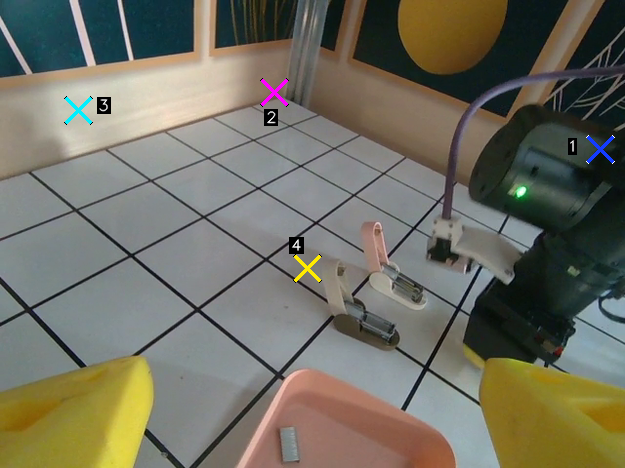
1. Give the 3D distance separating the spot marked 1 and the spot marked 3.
54.7 centimetres.
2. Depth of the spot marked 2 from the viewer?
80.4 centimetres.
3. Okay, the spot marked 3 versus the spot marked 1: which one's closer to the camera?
The spot marked 1.
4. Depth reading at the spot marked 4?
43.7 centimetres.
